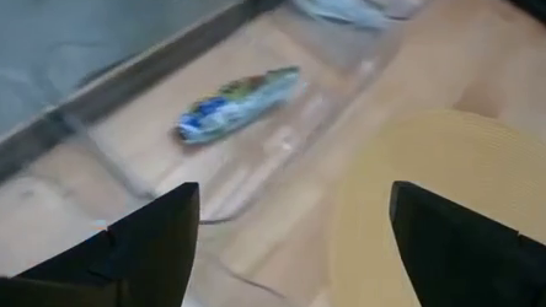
Measured from the camera, the farther of the spot at pixel (289, 97) and the spot at pixel (160, 127) is the spot at pixel (289, 97).
The photo places the spot at pixel (428, 236) at a depth of 8.3 cm.
Between the spot at pixel (65, 95) and the spot at pixel (528, 12), the more distant from the lens is the spot at pixel (528, 12).
By my estimate, the spot at pixel (298, 163) is 39.7 cm from the camera.
The z-distance from the camera to the spot at pixel (155, 130) is 36.9 cm.
The distance of the spot at pixel (289, 97) from the spot at pixel (160, 127) is about 14.3 cm.
